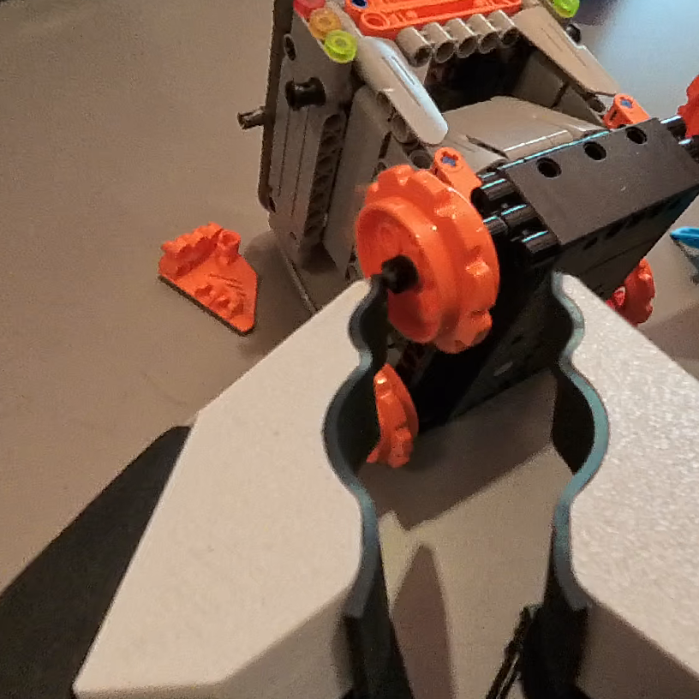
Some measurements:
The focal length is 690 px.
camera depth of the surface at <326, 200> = 22 centimeters
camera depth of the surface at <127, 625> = 7 centimeters
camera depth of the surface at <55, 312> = 25 centimeters
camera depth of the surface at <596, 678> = 7 centimeters
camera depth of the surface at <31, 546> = 20 centimeters
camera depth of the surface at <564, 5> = 20 centimeters
